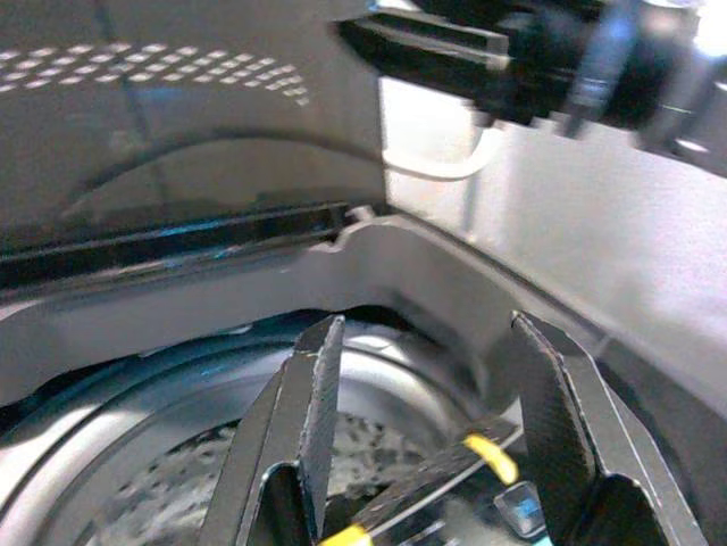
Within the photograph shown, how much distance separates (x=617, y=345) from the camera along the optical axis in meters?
0.276

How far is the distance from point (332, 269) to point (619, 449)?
1.238 feet

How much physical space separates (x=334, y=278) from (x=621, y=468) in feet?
1.257

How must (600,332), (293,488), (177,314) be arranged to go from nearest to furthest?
1. (293,488)
2. (600,332)
3. (177,314)

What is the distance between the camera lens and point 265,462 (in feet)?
0.226

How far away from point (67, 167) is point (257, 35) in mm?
178

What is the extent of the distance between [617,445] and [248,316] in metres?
0.392

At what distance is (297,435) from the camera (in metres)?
0.072

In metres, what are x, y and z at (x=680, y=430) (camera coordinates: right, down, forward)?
(0.156, 0.079, 0.229)

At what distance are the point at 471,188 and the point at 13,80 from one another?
0.587 metres

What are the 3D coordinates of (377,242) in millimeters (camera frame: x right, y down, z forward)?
(10, -27, 437)

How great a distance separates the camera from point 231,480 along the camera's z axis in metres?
0.069

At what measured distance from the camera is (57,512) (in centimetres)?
38.5

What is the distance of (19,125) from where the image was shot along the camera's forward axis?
31.5 centimetres

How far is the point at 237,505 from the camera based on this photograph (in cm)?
6.5

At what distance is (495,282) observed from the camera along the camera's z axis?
355 mm

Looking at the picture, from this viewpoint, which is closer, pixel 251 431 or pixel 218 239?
pixel 251 431

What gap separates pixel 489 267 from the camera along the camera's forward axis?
0.372m

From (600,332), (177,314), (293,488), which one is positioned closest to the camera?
(293,488)

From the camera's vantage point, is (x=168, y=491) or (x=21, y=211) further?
(x=168, y=491)

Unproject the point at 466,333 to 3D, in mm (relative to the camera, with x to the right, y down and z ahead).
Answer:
(82, 52, 385)

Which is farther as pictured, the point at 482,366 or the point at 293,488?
the point at 482,366
